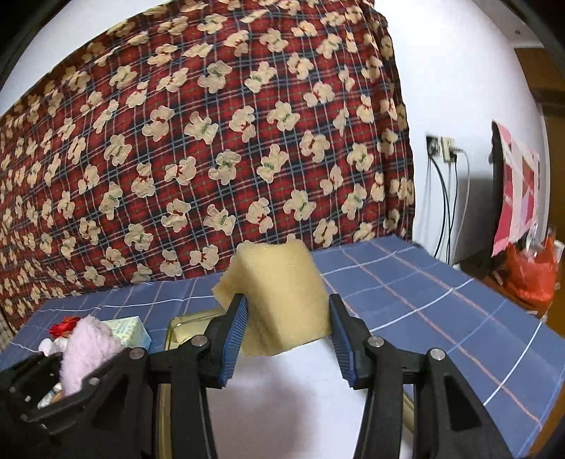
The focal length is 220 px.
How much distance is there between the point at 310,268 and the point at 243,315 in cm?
4.3

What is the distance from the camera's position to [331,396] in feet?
0.572

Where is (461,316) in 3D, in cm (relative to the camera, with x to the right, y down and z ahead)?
(26.5, 11.0, 23.2)

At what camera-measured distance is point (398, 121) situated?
0.446m

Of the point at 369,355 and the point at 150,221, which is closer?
the point at 369,355

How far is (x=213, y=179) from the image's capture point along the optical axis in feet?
1.401

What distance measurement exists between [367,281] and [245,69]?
1.694 ft

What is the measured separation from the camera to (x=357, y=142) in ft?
1.574

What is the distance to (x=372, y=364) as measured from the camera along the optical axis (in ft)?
0.210

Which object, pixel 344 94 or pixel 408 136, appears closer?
pixel 344 94

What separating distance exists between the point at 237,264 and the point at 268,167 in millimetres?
389

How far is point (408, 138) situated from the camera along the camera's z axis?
1.519 feet

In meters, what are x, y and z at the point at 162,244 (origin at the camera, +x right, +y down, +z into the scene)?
(-0.280, 0.004, 0.441)

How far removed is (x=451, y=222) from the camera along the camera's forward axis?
1.999ft

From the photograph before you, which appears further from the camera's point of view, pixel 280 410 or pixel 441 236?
pixel 441 236

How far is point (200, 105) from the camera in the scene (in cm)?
36.0

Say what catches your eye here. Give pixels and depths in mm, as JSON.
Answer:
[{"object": "white tray", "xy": [283, 405], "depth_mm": 172}, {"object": "yellow sponge", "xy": [278, 296], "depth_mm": 100}]

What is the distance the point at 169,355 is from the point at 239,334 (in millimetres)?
36
